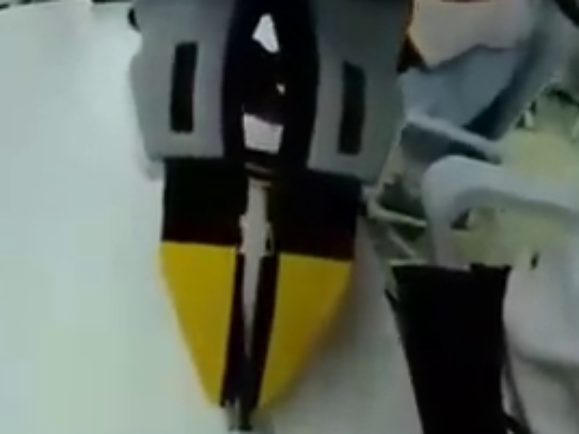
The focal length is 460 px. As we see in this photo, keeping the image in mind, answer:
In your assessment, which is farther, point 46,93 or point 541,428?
point 46,93

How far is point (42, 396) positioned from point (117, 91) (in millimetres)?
248

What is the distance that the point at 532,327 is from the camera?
305 mm

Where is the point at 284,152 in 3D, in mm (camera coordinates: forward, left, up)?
(134, 1, 19)

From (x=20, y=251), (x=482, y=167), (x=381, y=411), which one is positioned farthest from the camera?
(x=482, y=167)

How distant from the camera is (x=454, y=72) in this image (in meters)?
0.796

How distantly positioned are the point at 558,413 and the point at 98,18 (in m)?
0.608

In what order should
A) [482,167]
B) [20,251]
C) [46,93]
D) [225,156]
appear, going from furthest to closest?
[482,167]
[46,93]
[20,251]
[225,156]

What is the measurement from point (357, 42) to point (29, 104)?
273mm

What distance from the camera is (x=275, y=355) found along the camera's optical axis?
0.402ft

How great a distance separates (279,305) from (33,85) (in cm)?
32.1

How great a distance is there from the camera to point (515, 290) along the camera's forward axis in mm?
360

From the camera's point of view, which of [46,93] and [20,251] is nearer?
[20,251]

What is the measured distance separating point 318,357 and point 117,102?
0.234m

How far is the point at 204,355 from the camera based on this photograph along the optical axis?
11.9 centimetres

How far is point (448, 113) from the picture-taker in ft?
2.722

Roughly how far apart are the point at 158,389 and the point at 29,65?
1.190 ft

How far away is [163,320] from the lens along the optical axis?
0.162m

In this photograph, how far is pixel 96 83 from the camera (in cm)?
32.9

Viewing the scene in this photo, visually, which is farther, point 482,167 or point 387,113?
point 482,167

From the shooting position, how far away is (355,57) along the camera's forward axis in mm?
128

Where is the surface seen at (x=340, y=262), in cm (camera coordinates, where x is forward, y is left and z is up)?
(12.5, -1.4, -1.2)

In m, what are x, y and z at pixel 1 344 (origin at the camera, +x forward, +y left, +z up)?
(0.140, 0.107, -0.045)
